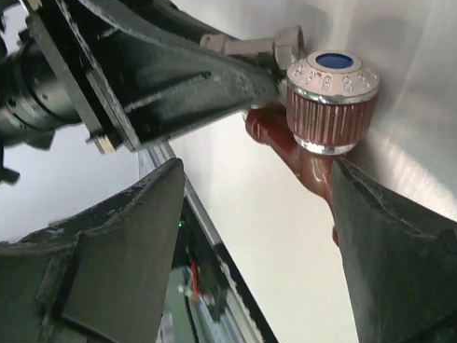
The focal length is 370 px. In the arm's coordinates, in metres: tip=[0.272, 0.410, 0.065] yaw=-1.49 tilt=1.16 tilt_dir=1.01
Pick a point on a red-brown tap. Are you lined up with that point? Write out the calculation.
Red-brown tap: pixel (307, 144)
Going straight down, the gripper lands at: (310, 152)
Error right in the picture ≈ -0.001 m
Error up in the picture ≈ 0.004 m
Picture right, in the arm's axes = (cos(yaw), sin(yaw)) = (cos(-1.49), sin(-1.49)) = (0.081, -0.997)
Picture up, in the arm's axes = (-sin(yaw), cos(yaw)) = (0.997, 0.081)
Move = error right × picture right + error up × picture up = -0.001 × (0.081, -0.997) + 0.004 × (0.997, 0.081) = (0.004, 0.001) m
New position = tip + move = (0.272, 0.410) + (0.004, 0.001) = (0.276, 0.411) m
Distance to move = √(0.004² + 0.001²) = 0.004 m
Lined up (within 0.02 m)? 0.004 < 0.02, so yes
